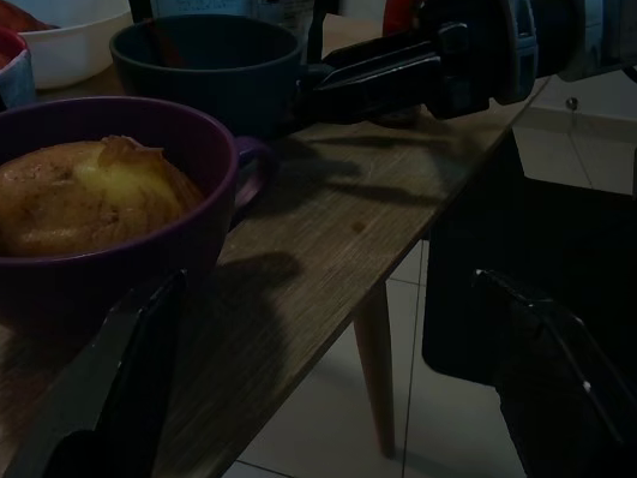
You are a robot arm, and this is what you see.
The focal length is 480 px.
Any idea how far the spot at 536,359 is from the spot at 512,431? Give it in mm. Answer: 17 millimeters
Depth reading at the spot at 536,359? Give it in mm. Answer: 81 millimeters
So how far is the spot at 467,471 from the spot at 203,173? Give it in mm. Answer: 917 millimeters
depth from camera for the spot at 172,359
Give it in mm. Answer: 93 millimeters
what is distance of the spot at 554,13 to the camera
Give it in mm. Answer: 240 millimeters
